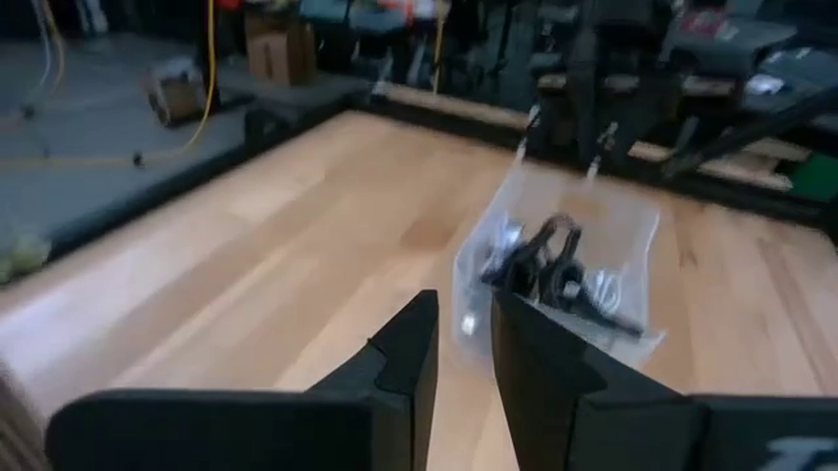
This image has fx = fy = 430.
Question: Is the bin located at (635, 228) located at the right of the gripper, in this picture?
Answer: yes

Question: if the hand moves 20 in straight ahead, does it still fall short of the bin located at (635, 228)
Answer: no

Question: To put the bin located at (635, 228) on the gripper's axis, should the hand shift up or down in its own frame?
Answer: down

